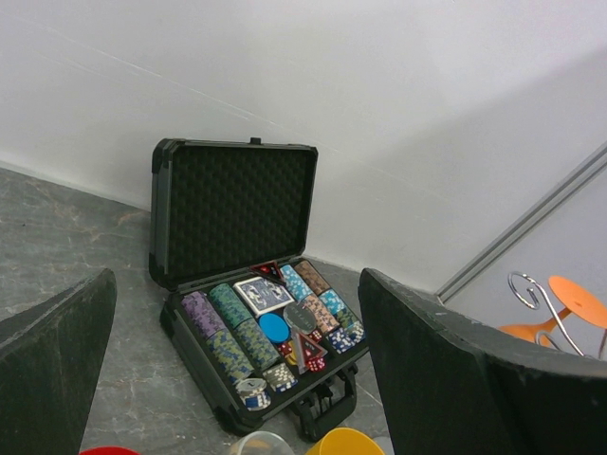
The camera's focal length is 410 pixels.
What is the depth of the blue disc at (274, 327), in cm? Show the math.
Actual size ≈ 4.9 cm
Opposite edges: (264, 315), (285, 340)
Size in the image = √((285 - 264)² + (340 - 315)²) = 33 px
Depth = focal length × actual size / size in the image = 410 × 4.9 / 33 = 60.9 cm
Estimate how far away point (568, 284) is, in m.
0.479
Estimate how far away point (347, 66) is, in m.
0.683
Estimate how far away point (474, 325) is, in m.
0.093
